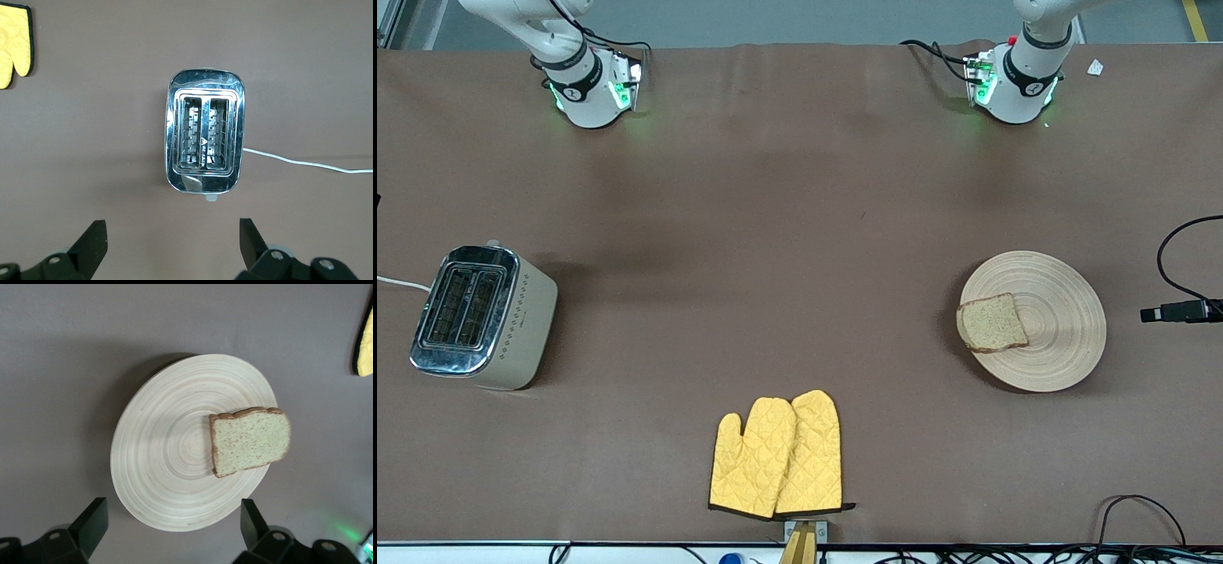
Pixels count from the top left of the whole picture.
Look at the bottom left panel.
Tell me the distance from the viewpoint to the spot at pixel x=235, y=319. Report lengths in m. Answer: 0.362 m
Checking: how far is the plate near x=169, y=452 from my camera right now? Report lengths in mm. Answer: 369 mm
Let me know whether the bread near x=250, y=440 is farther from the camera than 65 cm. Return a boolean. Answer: False
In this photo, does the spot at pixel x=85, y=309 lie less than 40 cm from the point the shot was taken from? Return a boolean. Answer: True
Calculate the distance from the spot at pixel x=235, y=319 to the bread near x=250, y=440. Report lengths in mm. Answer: 203 mm
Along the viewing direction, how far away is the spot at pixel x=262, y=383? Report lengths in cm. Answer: 37.5 cm
